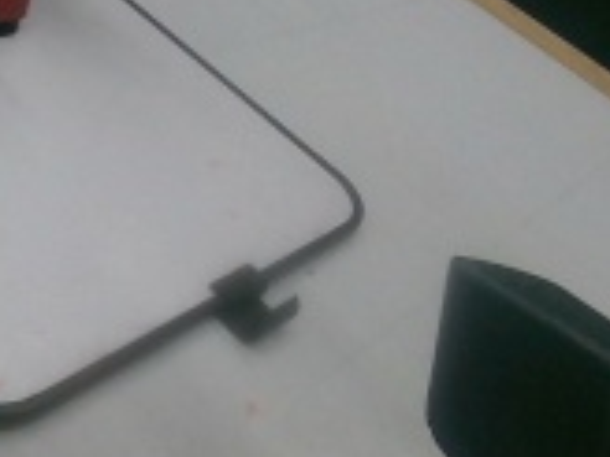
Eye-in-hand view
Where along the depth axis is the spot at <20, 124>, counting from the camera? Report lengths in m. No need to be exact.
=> 0.22 metres from the camera.
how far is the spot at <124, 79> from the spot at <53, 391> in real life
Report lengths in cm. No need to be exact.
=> About 13 centimetres.
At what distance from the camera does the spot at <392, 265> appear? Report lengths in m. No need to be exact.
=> That's 0.26 metres.
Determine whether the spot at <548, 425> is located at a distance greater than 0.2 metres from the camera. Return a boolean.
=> false
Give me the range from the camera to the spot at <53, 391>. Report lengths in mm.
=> The depth is 160 millimetres.
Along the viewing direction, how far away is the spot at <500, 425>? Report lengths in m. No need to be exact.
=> 0.10 metres from the camera.
